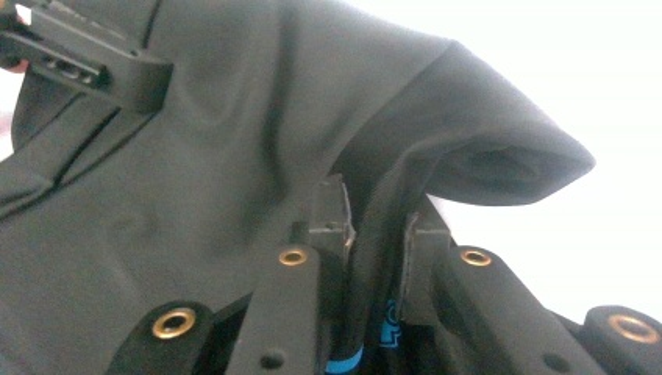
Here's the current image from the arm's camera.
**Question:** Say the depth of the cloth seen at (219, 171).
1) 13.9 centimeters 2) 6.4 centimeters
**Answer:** 1

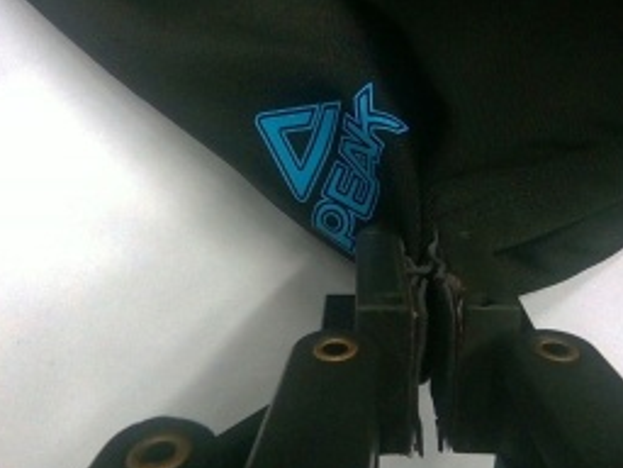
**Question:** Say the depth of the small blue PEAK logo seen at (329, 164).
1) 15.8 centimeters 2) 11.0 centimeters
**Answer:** 2

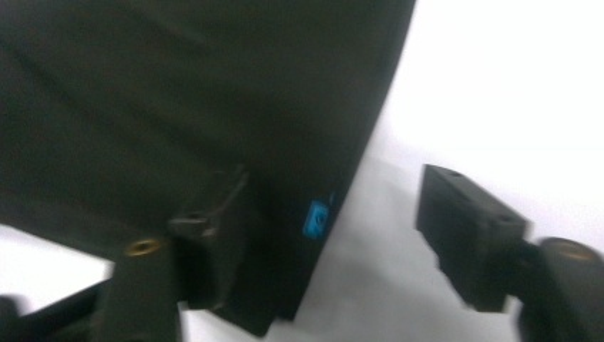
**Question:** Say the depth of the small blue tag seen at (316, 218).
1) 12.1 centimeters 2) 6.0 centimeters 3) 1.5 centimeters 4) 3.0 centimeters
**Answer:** 1

